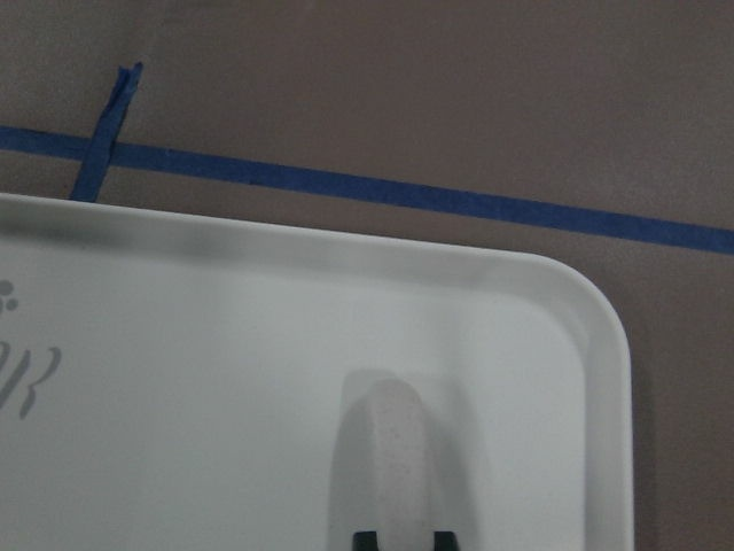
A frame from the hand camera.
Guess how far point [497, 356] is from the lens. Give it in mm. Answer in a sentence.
Relative to the camera, point [497, 356] sits at a depth of 180 millimeters.
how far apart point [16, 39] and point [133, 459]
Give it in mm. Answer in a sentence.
The Euclidean distance from point [16, 39] to point [133, 459] measures 182 millimeters.
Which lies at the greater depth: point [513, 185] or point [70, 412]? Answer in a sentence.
Of point [513, 185] and point [70, 412], the camera is farther from point [513, 185].
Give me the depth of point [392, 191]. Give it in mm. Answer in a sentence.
The depth of point [392, 191] is 202 millimeters.
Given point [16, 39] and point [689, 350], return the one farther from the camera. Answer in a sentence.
Comparing point [689, 350] and point [16, 39], the more distant object is point [16, 39].
